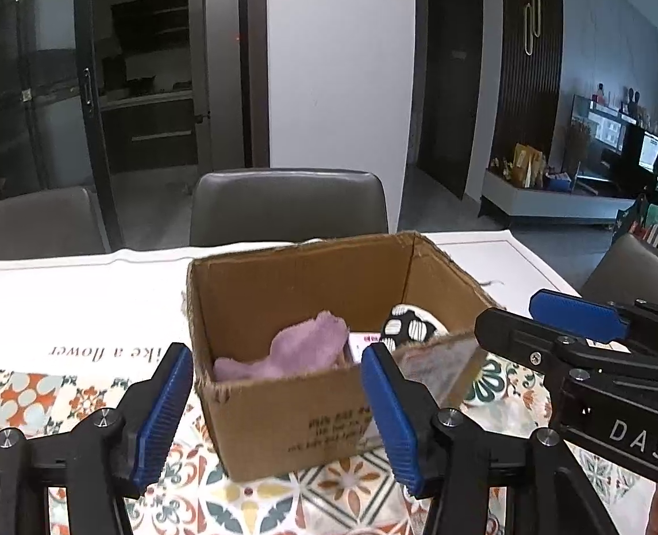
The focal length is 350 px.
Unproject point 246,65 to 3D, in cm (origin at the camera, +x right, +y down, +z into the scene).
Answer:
(-28.7, -75.4, 114.1)

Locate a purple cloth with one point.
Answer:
(287, 355)

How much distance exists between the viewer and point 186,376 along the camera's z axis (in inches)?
4.13

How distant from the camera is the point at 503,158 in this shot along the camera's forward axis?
2.287 metres

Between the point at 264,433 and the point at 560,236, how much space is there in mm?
2976

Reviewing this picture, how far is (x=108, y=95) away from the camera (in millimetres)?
2649

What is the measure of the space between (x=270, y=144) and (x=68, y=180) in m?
0.967

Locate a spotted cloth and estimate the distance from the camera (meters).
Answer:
(414,329), 0.317 meters

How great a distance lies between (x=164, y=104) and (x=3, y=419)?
10.254ft

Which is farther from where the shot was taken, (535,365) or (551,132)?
(551,132)

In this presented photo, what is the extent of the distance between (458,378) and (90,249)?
0.646 metres

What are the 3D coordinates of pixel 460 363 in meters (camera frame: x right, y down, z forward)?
(0.105, 0.075, 0.258)

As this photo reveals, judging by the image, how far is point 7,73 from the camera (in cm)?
88.2

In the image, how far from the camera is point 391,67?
121.2cm

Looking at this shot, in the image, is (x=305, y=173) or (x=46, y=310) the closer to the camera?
(x=46, y=310)

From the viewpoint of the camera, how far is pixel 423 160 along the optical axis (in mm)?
3425

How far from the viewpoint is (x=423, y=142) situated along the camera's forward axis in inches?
133.01

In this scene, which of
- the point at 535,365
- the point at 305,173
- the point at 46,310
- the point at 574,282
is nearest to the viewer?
the point at 535,365

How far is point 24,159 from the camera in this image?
3.695 ft
